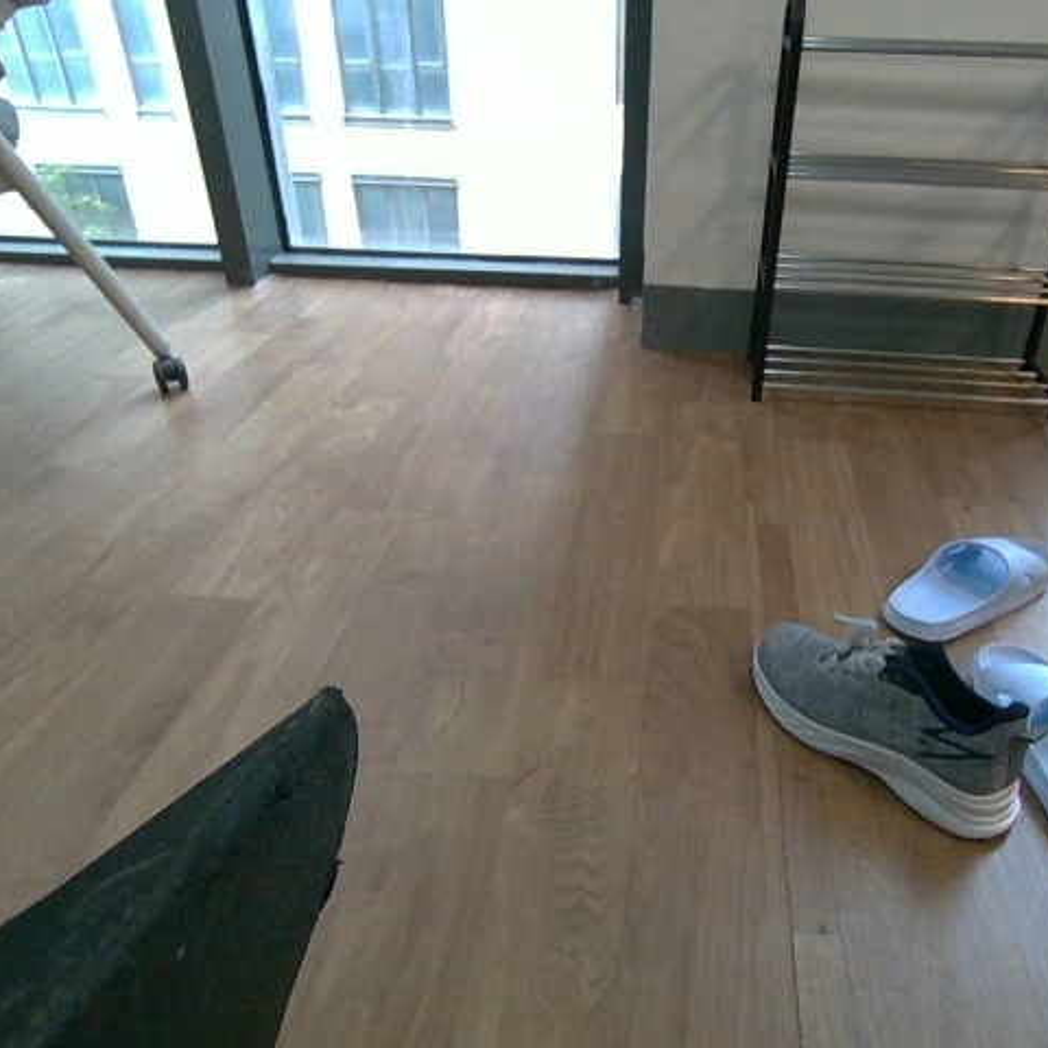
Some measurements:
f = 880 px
<question>Would a 0.2m slot accommodate the grey sneaker near (x=878, y=704) widthwise? Format: JSON</question>
<answer>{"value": true}</answer>
<question>I want the one farther from the camera, the rack or the slipper near (x=977, y=579). Format: JSON</question>
<answer>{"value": "rack"}</answer>
<question>Give me the range from the camera to the caster wheel near (x=171, y=370). Report lengths in m. Format: JSON</question>
<answer>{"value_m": 1.418}</answer>
<question>Please tell me the depth of the grey sneaker near (x=878, y=704) as seen from the camera. Report lengths in m. Format: JSON</question>
<answer>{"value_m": 0.717}</answer>
<question>length the grey sneaker near (x=878, y=704) please
Report lengths in m. Format: JSON</question>
<answer>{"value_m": 0.249}</answer>
